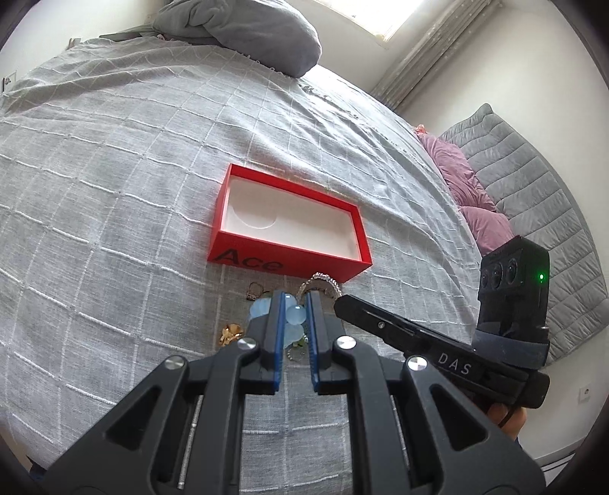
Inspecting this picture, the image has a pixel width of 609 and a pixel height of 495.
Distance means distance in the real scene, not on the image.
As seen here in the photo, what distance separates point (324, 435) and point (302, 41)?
3.216 feet

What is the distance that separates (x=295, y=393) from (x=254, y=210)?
7.68 inches

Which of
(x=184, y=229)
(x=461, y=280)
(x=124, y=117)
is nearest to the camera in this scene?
(x=184, y=229)

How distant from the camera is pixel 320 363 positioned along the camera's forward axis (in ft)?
0.238

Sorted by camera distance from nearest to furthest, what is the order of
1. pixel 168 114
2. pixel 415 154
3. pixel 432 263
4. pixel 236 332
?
pixel 236 332
pixel 168 114
pixel 432 263
pixel 415 154

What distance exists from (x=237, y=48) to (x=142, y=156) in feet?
1.925

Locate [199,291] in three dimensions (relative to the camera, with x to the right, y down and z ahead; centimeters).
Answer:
(-9.3, 5.0, 21.1)

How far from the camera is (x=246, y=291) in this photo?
0.237 metres

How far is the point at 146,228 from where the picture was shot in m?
0.211

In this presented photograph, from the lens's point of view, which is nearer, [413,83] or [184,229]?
[184,229]

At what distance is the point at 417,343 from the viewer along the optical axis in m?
0.114

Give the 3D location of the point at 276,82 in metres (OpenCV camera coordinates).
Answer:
(-0.055, -0.472, 0.589)

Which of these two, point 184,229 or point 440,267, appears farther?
point 440,267

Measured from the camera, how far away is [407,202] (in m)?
0.576

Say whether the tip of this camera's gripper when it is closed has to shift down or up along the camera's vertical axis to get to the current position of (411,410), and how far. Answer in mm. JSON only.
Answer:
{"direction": "down", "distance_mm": 17}

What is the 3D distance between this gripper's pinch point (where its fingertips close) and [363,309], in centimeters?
5.5

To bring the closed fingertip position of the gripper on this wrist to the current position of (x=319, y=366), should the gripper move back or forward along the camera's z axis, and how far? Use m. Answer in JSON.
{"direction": "back", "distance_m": 0.059}

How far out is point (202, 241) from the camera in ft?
0.787

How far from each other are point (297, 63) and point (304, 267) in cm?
75.2

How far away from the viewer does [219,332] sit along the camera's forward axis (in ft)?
0.657

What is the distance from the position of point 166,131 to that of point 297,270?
0.282 metres

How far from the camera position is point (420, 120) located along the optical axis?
197.7 centimetres

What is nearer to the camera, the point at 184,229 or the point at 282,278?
the point at 184,229

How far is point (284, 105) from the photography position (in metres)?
0.517

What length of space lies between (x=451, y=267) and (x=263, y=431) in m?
0.575

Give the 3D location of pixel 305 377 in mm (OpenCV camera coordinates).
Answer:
(11, 144, 216)

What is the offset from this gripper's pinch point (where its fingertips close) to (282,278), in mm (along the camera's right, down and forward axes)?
(-14, 9, 136)
